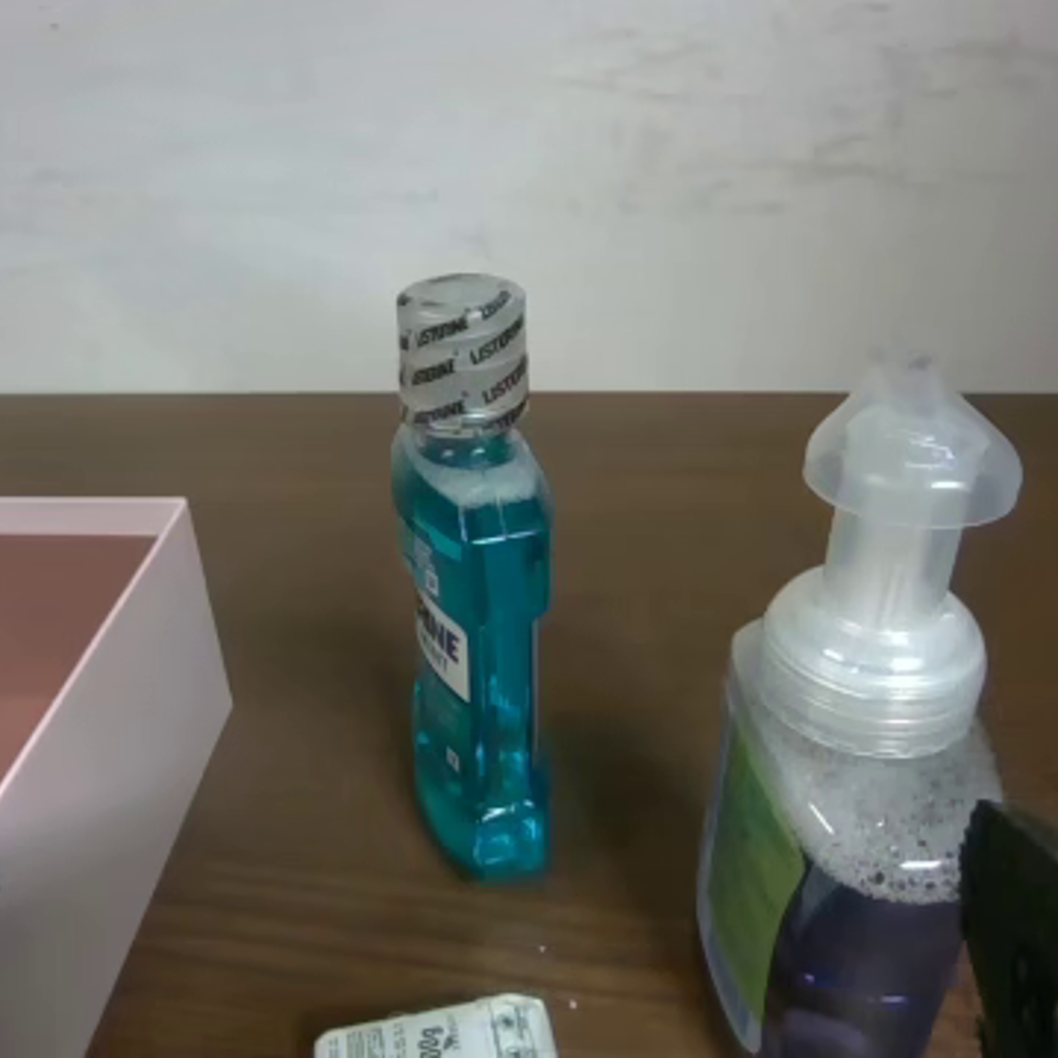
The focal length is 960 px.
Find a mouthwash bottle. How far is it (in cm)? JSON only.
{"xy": [468, 474], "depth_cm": 23.1}
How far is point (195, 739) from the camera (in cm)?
33.2
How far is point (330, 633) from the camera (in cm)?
41.0
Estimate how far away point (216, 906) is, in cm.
29.1
